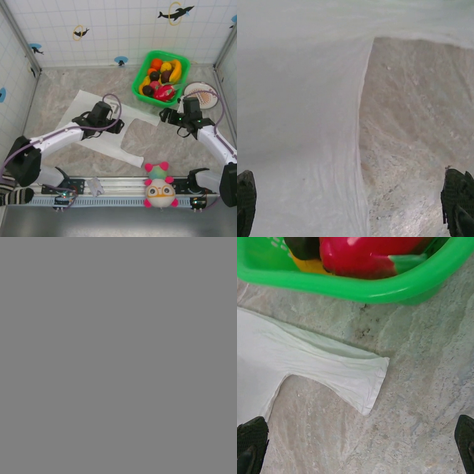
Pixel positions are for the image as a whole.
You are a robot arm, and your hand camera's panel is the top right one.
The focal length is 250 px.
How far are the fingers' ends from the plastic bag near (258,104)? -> 4.8in
